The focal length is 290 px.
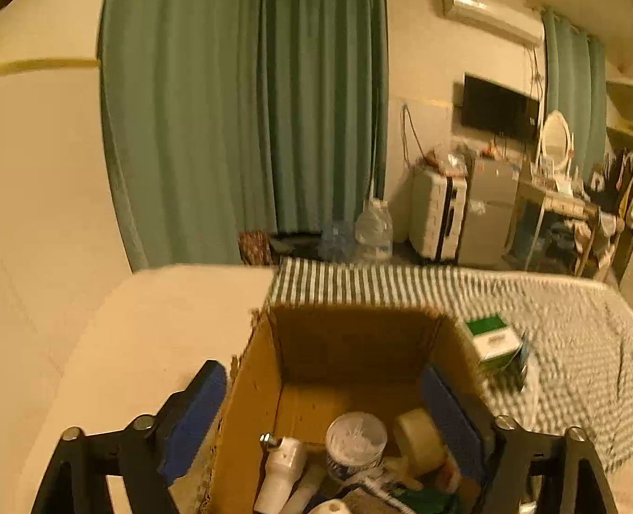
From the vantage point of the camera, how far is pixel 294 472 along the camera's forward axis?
0.792 ft

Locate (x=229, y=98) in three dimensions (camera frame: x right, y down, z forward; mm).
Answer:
(-476, -884, 1354)

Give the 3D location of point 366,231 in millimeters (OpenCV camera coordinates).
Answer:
(293, -155, 1674)

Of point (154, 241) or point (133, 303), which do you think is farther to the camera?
point (154, 241)

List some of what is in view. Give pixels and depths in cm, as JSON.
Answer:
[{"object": "open brown cardboard box", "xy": [261, 416], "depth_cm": 27.4}]

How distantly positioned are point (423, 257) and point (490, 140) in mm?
1095

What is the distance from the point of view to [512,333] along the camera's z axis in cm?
35.8

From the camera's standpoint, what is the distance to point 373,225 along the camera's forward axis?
5.395 feet

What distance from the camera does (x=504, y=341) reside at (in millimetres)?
345

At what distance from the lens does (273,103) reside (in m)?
1.830

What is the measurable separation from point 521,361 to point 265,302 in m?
0.465

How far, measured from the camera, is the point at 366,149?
1.973 meters

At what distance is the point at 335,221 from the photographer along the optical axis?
2211 mm

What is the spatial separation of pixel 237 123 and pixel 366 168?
0.985m

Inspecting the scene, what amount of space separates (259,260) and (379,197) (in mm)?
1009

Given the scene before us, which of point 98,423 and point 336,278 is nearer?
point 98,423

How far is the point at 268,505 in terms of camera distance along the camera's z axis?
20.4cm

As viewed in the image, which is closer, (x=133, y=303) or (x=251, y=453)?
(x=251, y=453)
